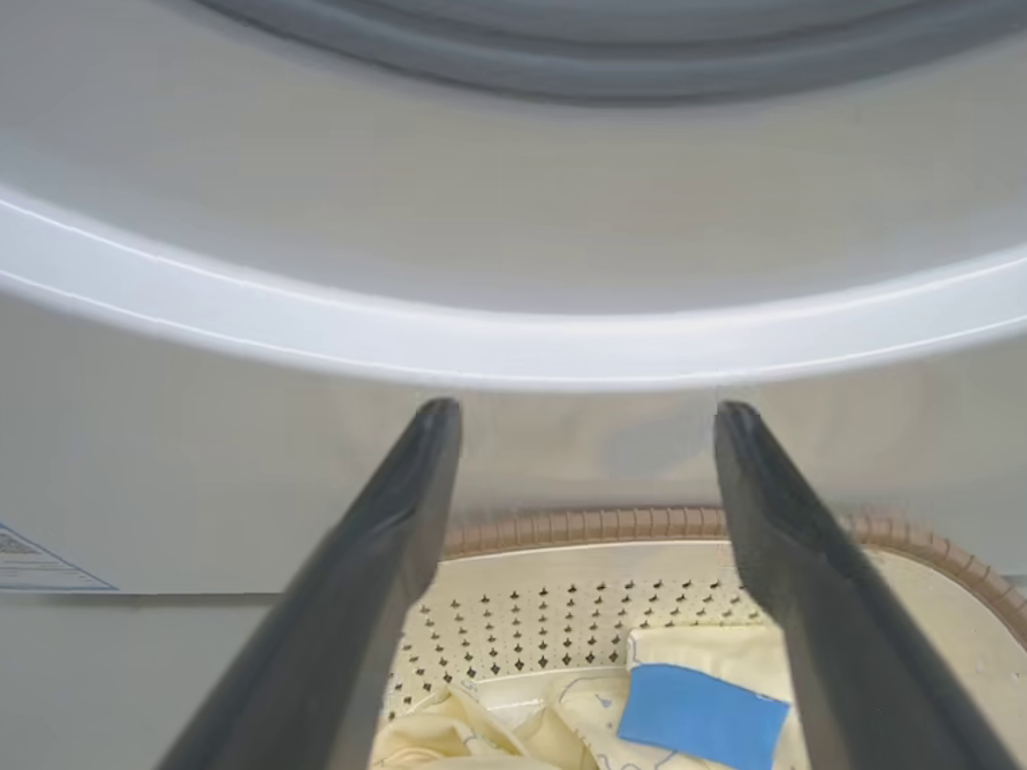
the blue-edged label sticker at 692,714 end-to-end length: 2.4in
the basket distance to camera: 10.4in
depth reading for the blue-edged label sticker at 692,714: 10.6in
